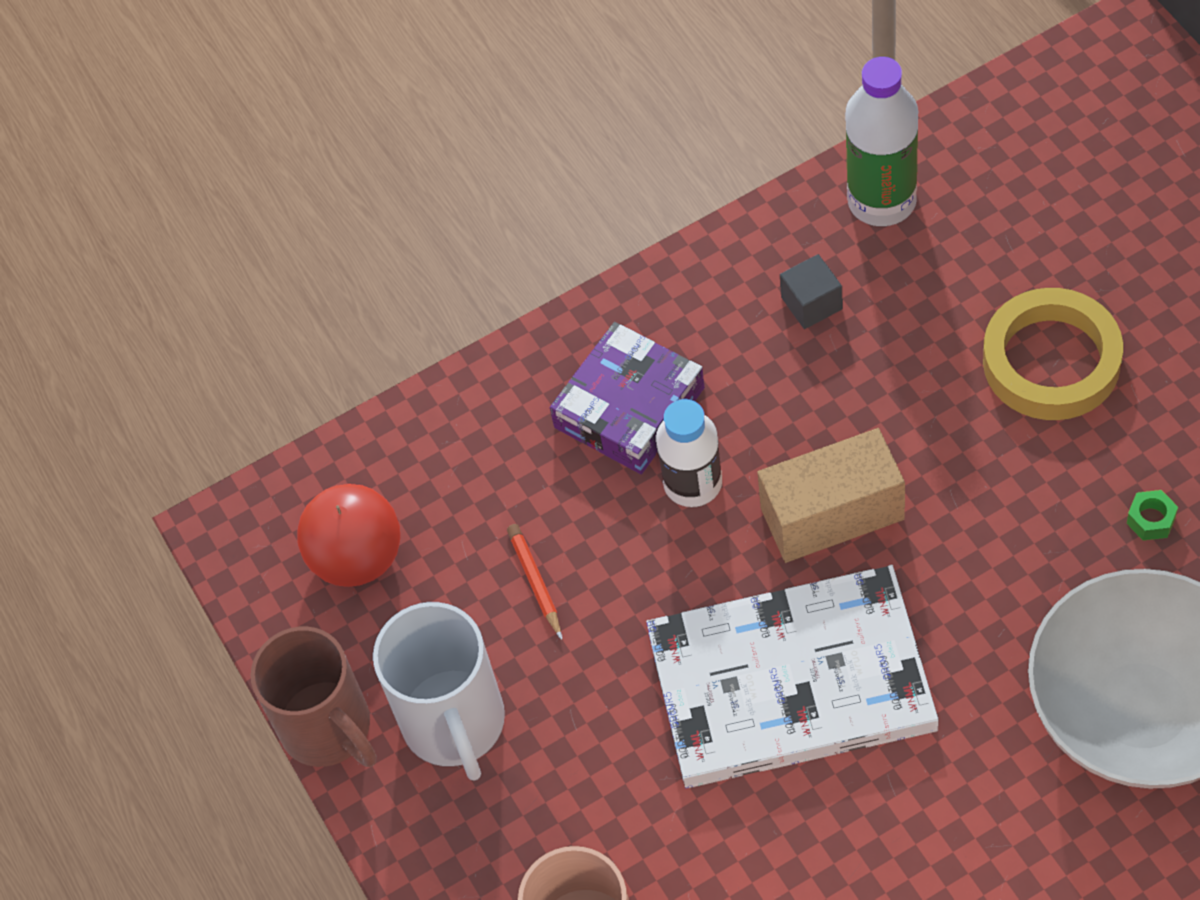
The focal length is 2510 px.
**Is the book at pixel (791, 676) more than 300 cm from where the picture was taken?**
No

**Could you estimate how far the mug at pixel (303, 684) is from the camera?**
I'd say 189 cm.

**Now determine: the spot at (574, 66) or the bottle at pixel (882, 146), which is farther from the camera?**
I'd go with the spot at (574, 66).

